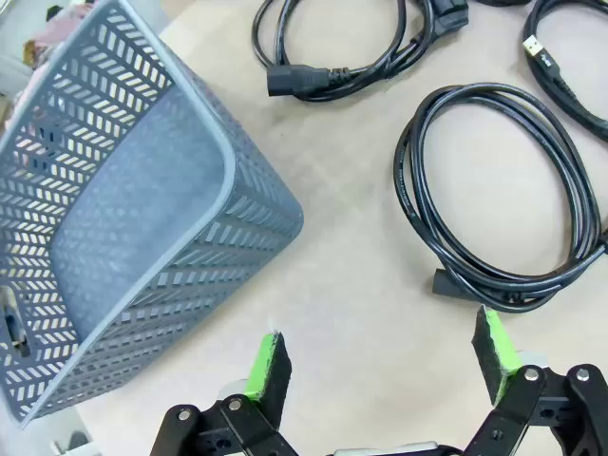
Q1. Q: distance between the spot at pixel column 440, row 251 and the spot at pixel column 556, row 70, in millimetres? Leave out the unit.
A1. 167

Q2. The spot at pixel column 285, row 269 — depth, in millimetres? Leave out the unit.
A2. 253

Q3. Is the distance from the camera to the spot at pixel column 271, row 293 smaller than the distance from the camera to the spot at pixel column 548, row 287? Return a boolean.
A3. false

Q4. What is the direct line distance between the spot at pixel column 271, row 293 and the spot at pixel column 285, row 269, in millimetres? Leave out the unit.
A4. 21

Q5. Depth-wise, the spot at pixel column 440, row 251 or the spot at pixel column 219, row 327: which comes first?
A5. spot at pixel column 440, row 251

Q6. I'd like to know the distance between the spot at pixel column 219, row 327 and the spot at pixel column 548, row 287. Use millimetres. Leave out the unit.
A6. 241

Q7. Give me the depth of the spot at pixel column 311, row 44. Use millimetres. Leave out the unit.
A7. 269

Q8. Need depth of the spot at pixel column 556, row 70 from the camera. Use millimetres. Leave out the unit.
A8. 184

